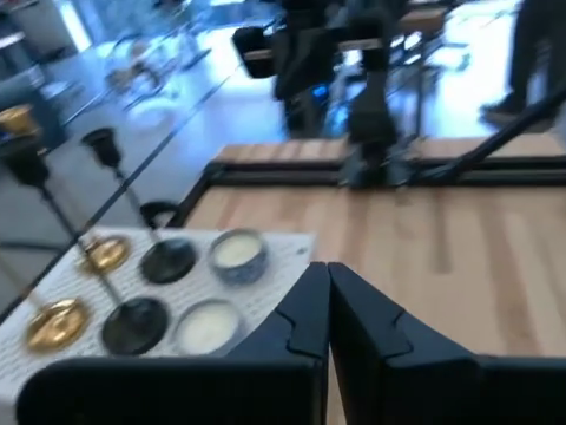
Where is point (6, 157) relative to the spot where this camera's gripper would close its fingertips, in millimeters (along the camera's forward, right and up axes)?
(162, -207, 59)

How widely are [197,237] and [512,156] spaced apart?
62.4 cm

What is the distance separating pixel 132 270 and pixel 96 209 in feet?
8.149

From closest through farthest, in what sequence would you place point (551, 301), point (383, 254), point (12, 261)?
1. point (551, 301)
2. point (383, 254)
3. point (12, 261)

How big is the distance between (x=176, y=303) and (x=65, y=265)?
7.38 inches

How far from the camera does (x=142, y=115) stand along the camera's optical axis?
3932 mm

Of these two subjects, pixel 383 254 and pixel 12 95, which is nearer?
pixel 383 254

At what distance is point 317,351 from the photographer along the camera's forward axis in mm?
60

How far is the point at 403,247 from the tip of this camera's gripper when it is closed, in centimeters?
55.1

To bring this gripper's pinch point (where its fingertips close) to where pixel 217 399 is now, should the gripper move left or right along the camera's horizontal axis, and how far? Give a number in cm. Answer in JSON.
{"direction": "left", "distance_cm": 1.9}

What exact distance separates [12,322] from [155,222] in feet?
1.245

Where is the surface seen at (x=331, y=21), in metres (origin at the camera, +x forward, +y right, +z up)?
(0.406, 0.052, 0.203)

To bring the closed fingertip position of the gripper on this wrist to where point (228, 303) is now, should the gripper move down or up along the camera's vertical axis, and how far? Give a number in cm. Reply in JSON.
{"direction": "down", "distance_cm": 7.4}

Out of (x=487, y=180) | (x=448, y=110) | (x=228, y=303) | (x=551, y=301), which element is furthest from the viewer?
(x=448, y=110)

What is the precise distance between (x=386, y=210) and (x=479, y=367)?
2.265 feet

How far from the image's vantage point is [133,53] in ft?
14.366

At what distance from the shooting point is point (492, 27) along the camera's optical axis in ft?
11.362

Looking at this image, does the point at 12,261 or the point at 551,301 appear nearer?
the point at 551,301

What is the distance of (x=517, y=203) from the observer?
25.94 inches

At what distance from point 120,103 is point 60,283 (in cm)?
427.1

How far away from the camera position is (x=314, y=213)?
73.7cm

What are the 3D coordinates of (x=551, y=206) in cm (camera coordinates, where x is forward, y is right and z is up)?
(63.9, 46.2, 1.1)

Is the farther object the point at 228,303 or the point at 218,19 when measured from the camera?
the point at 218,19

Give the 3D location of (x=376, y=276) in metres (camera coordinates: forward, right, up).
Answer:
(0.588, 0.146, -0.100)

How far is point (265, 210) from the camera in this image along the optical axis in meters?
0.766

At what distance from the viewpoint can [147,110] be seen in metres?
4.030

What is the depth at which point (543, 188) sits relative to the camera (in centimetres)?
67.7
